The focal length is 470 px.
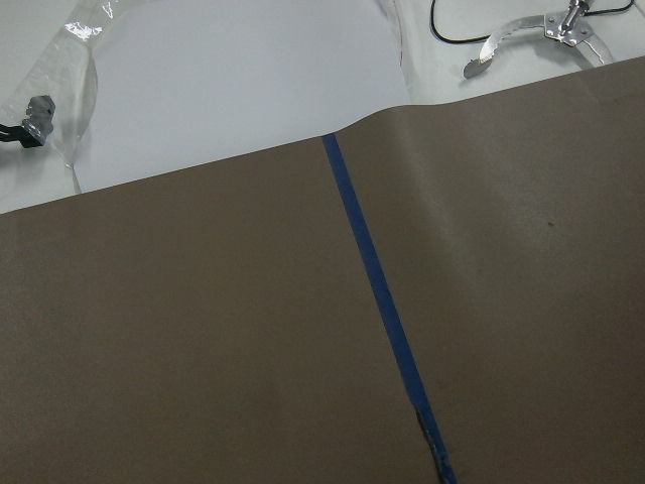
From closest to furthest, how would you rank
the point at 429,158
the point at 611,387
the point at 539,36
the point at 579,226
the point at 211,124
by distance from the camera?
the point at 611,387
the point at 579,226
the point at 429,158
the point at 211,124
the point at 539,36

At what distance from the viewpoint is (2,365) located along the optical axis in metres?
0.29

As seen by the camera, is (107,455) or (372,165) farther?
(372,165)

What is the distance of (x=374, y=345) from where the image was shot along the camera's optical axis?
0.919 feet

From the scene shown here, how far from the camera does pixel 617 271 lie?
291mm

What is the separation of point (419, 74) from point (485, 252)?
279mm

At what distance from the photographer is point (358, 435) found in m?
0.26

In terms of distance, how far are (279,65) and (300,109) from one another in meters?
0.07

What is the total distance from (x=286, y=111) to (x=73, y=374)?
315 millimetres

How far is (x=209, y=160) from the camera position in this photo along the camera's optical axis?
46.2cm

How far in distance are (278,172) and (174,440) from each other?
0.607ft

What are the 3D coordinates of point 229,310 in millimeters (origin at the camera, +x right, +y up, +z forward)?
(-59, -41, 295)

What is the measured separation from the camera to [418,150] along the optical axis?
337 millimetres

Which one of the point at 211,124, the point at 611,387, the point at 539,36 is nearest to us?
the point at 611,387

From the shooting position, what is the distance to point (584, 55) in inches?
19.82

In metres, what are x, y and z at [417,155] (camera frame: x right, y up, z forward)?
(0.068, 0.064, 0.335)

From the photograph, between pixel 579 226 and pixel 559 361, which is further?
pixel 579 226

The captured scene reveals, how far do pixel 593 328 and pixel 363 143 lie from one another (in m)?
0.19

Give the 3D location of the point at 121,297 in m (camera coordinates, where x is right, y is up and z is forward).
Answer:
(-0.131, -0.034, 0.304)

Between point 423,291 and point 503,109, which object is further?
point 503,109

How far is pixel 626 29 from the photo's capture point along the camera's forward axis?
52.1 centimetres

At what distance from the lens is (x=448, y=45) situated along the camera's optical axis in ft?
1.72

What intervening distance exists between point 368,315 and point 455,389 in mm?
65
